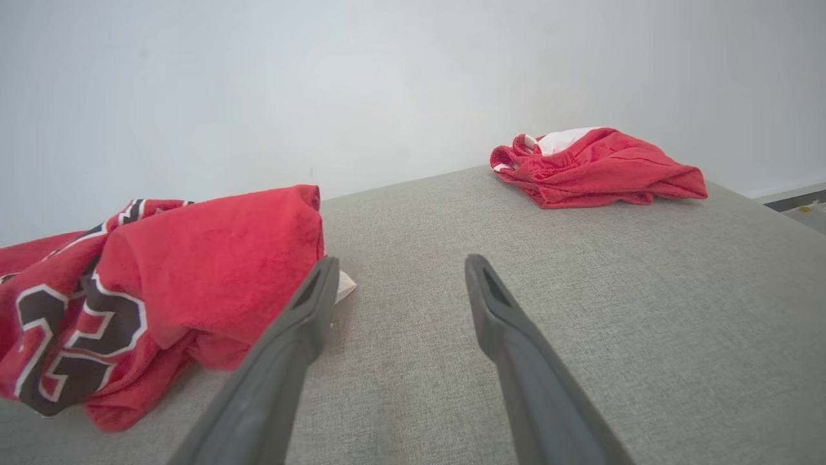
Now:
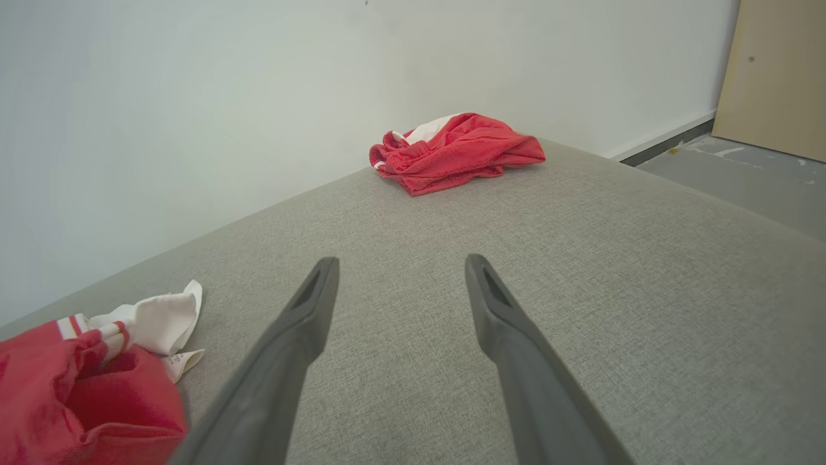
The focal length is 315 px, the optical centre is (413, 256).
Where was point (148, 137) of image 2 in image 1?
[271, 101]
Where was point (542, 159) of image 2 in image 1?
[703, 195]
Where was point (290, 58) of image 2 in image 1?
[420, 44]
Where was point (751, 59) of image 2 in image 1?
out of view
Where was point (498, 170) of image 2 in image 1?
[648, 198]
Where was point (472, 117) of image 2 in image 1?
[613, 134]
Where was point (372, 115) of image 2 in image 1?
[485, 114]
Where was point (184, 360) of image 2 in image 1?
hidden
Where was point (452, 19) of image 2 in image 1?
[594, 26]
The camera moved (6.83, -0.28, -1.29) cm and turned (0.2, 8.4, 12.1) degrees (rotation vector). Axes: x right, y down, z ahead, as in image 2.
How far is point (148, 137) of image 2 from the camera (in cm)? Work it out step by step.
Same point in image 1: (271, 101)
Lens distortion: too large to triangulate
Depth ~ 49.3 cm
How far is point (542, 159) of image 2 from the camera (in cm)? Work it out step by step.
Same point in image 1: (703, 195)
Lens distortion: too large to triangulate
Depth ~ 31.6 cm
